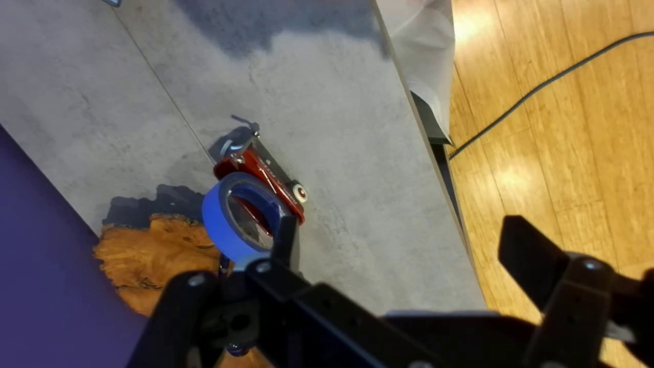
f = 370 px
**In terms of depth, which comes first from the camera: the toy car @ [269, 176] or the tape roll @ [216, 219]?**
The tape roll

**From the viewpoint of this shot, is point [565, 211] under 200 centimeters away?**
Yes

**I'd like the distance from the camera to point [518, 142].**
Approximately 110.5 centimeters

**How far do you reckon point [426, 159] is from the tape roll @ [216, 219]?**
Approximately 20.8 centimeters

